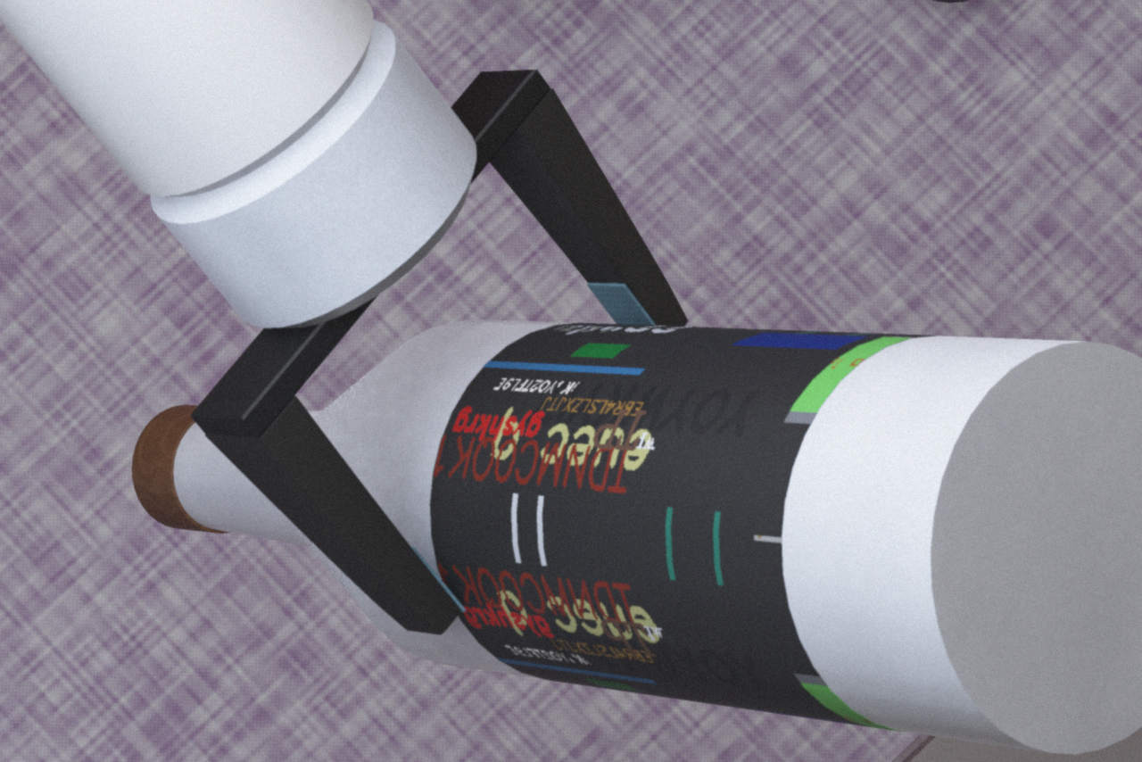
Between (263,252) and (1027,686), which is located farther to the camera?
(263,252)

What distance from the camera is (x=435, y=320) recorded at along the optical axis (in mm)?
1191

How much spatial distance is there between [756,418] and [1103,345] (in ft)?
0.22

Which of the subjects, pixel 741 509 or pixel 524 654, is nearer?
pixel 741 509

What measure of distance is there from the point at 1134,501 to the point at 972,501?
1.63 inches

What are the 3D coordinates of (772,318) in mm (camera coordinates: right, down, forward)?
(58, -18, 1188)

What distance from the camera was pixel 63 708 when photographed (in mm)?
1170

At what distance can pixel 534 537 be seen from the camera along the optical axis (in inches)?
32.66

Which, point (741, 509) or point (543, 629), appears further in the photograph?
point (543, 629)

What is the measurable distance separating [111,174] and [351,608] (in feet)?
0.48

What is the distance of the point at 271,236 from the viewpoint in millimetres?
810

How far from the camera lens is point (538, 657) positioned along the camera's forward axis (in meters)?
0.85

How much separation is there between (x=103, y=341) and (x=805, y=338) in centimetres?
42.4

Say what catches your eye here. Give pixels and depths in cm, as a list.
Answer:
- bottle [749,517]: 77.8 cm

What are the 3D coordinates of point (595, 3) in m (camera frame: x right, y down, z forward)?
(0.007, -0.110, 1.210)

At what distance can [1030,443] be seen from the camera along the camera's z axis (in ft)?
2.47

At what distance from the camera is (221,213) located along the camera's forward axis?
2.654 ft

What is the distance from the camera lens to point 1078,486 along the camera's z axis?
762mm
